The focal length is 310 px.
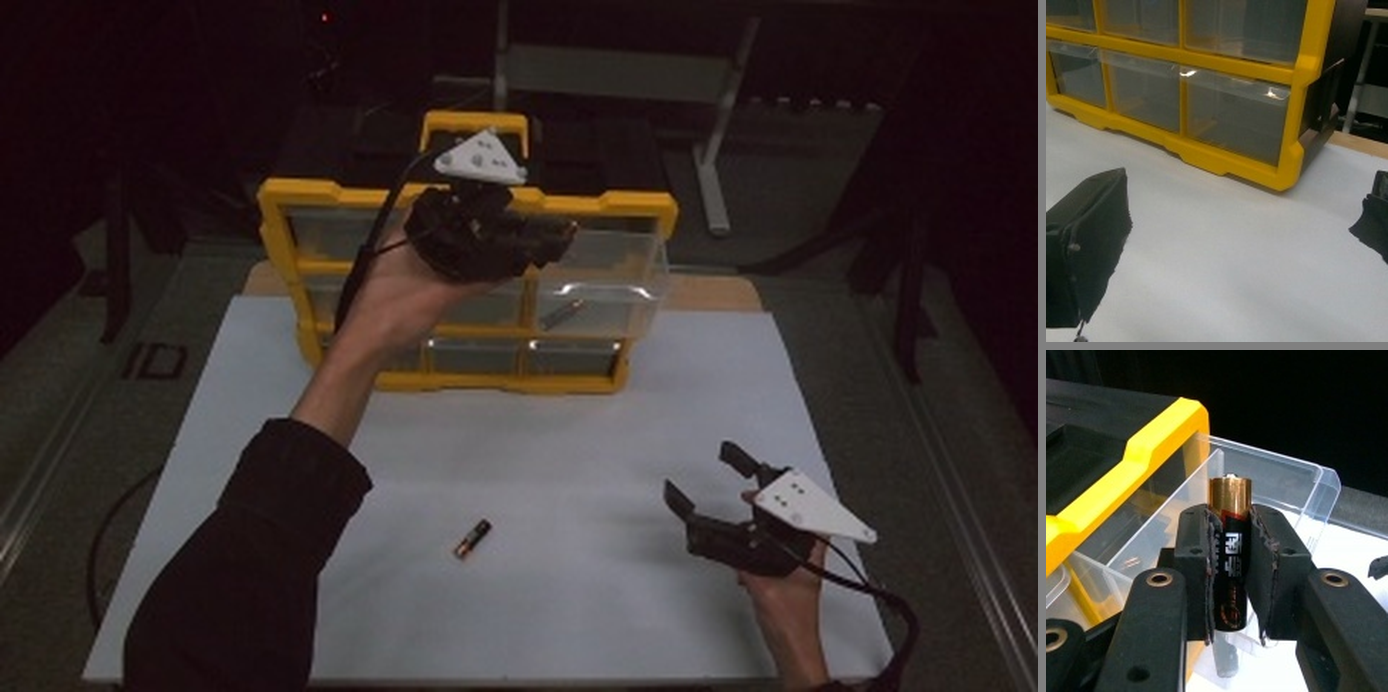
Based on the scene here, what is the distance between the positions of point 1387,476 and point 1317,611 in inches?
56.09

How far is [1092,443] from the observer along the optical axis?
18.1 cm

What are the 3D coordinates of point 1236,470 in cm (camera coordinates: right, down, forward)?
(1.3, -3.5, 21.5)

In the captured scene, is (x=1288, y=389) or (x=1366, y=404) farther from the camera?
(x=1288, y=389)

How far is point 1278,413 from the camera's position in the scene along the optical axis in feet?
4.33

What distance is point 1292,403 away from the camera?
1267mm

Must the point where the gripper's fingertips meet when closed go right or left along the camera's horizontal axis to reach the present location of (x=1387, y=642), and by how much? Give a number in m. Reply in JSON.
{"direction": "right", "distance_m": 0.026}

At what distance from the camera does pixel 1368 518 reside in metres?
1.31

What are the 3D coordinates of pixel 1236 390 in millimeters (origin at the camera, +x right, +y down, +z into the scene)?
(82, -563, 1340)

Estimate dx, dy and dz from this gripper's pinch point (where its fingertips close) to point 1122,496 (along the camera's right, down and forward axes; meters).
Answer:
(-0.052, -0.020, 0.043)

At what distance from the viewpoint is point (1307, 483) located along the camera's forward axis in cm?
19.2

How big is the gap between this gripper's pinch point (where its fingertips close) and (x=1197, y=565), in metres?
0.04

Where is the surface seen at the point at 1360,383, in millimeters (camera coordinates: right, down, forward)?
(503, -485, 1112)

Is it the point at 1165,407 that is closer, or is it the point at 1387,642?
the point at 1387,642

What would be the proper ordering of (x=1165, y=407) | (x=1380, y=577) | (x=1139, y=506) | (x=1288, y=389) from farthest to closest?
(x=1288, y=389) → (x=1380, y=577) → (x=1139, y=506) → (x=1165, y=407)

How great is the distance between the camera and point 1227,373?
1308mm

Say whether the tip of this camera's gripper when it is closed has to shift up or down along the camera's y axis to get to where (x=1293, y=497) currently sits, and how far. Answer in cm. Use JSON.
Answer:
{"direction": "up", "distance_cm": 2.3}

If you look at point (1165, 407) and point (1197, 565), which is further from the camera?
point (1165, 407)

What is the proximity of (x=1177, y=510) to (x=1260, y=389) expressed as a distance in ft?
4.08

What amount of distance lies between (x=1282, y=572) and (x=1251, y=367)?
1330mm

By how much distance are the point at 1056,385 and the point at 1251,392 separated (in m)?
1.19

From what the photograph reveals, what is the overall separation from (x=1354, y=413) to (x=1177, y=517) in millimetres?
1209

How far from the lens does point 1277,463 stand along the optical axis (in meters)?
0.20

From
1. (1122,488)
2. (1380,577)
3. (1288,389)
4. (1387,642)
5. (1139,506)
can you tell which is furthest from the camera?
(1288,389)

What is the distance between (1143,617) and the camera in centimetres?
5.8

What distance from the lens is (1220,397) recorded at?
139.3 centimetres

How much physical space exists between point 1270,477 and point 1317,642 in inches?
5.73
